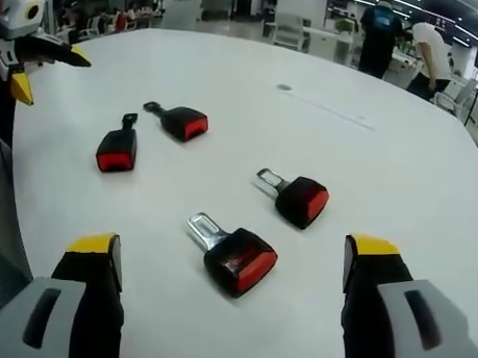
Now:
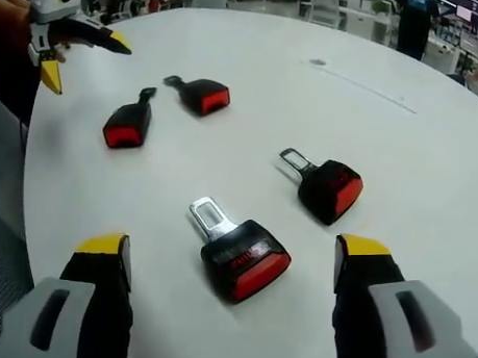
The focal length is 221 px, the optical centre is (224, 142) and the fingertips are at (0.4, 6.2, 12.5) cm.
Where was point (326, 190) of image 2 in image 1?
[299, 201]
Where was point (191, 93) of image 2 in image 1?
[172, 120]
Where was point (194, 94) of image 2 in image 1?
[175, 121]
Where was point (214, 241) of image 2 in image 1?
[214, 247]
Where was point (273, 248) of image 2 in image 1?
[264, 248]
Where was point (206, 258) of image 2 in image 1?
[209, 261]
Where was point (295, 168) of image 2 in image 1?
[270, 185]
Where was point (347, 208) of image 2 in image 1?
[317, 215]
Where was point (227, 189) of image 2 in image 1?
[214, 205]
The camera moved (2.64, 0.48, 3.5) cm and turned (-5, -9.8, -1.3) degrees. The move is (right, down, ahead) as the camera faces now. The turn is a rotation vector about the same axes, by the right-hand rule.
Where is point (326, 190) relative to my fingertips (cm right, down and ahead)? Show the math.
In image 1: (299, 201)
Lens distortion: too large to triangulate
Depth ≈ 16.4 cm
Right of the camera ≈ 8.4 cm
Down from the camera ≈ 4.0 cm
Offset = (right, down, depth) - fingertips = (8.4, 4.0, 16.4) - (0.4, 6.2, 12.5) = (8.0, -2.2, 3.9) cm
Would the fingertips close on that exact spot? no
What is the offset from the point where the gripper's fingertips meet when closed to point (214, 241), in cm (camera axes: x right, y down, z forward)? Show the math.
In image 1: (214, 247)
Lens distortion: small
Without the rotation = (214, 247) rotated by (5, 9.8, 1.3) degrees = (250, 225)
Parallax in x = 250 - 214 = 36 px
Pixels from centre = 250 - 224 = 26 px
Depth = (focal length * move right - pixels from centre * move ahead) / parallax = (221 * 2.64 - 26 * 3.5) / 36 = (583.44 - 91) / 36 = 492.44 / 36 = 13.7 cm
Right of the camera ≈ -0.7 cm
Down from the camera ≈ 6.7 cm
Offset = (right, down, depth) - fingertips = (-0.7, 6.7, 13.7) - (0.4, 6.2, 12.5) = (-1.1, 0.5, 1.2) cm
Would the fingertips close on that exact spot? maybe
